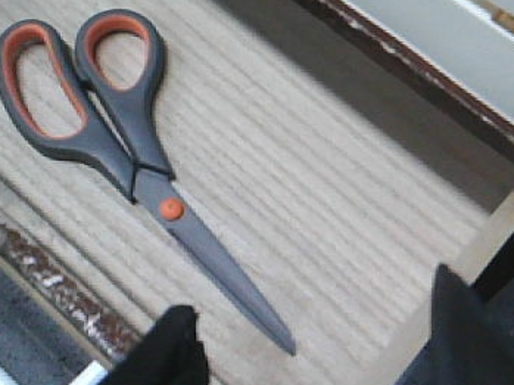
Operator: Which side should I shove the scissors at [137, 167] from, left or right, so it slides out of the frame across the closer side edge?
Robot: right
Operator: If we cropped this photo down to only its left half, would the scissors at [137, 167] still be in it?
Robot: yes
